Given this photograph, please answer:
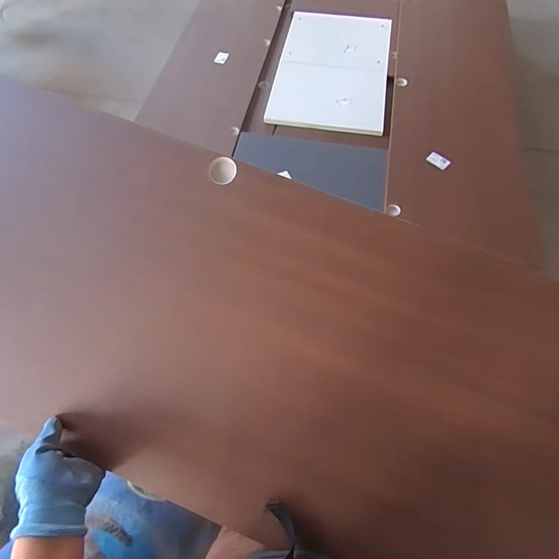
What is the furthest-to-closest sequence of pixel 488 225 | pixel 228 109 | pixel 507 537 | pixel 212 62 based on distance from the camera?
pixel 212 62
pixel 228 109
pixel 488 225
pixel 507 537

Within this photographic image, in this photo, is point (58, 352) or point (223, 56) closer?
point (223, 56)

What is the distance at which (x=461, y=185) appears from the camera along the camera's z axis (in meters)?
1.070

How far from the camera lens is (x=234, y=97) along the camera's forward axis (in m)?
1.278

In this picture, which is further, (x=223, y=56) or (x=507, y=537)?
(x=223, y=56)

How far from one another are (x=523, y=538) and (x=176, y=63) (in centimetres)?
156.5

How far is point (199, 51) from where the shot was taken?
4.572 feet

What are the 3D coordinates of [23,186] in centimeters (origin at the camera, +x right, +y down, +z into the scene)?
(-107.8, -39.2, 150.0)

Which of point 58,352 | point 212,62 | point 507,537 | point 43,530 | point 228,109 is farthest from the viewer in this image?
point 58,352

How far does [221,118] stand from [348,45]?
2.168 ft

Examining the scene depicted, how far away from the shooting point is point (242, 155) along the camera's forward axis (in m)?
1.152

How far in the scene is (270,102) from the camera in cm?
127.9

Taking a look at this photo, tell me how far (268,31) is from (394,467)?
164.0 cm

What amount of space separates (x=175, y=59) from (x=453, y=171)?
107.1 cm

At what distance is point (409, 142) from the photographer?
115.9 centimetres

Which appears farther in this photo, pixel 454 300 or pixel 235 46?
pixel 235 46

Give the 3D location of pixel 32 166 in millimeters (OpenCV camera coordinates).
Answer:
(-1026, -469, 1482)

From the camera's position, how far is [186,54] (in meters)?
1.372

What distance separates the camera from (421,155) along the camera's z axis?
1.133 metres

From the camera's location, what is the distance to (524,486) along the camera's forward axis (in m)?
0.425

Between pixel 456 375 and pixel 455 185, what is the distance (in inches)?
30.76

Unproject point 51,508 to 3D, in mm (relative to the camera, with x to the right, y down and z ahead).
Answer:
(-235, 236, 366)

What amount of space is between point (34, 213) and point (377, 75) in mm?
1523
